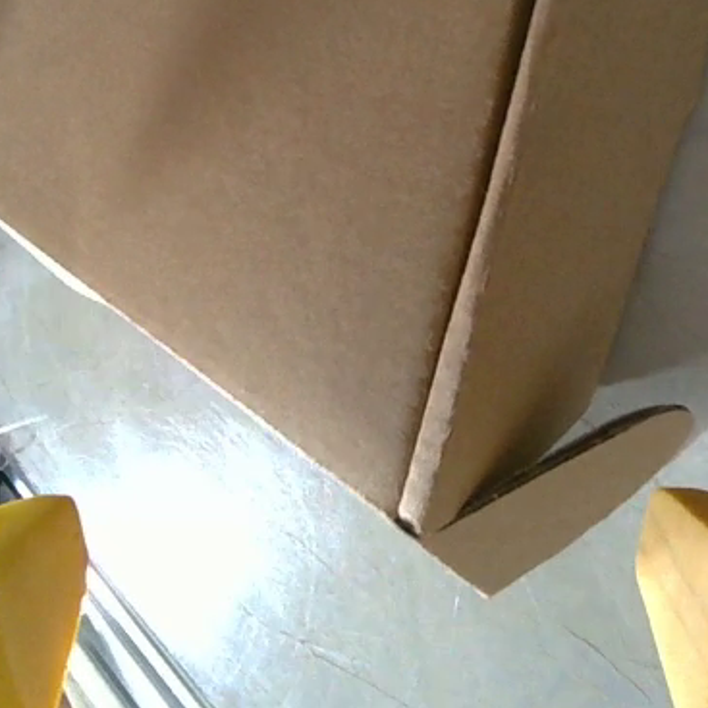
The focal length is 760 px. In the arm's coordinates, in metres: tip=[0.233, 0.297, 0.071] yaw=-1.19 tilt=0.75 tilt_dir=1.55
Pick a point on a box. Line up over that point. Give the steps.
Box: pixel (325, 68)
Spot straight below the gripper: (385, 518)
Error right in the picture ≈ -0.009 m
Error up in the picture ≈ 0.056 m
Picture right, in the arm's axes = (cos(yaw), sin(yaw)) = (cos(-1.19), sin(-1.19)) = (0.372, -0.928)
Picture up, in the arm's axes = (-sin(yaw), cos(yaw)) = (0.928, 0.372)
Move = error right * picture right + error up * picture up = -0.009 * (0.372, -0.928) + 0.056 * (0.928, 0.372) = (0.049, 0.029) m
New position = tip + move = (0.233, 0.297) + (0.049, 0.029) = (0.282, 0.326) m
Length of the move = sqrt(0.049^2 + 0.029^2) = 0.057 m
Lined up to begin with (within 0.02 m)? 0.057 >= 0.02, so no
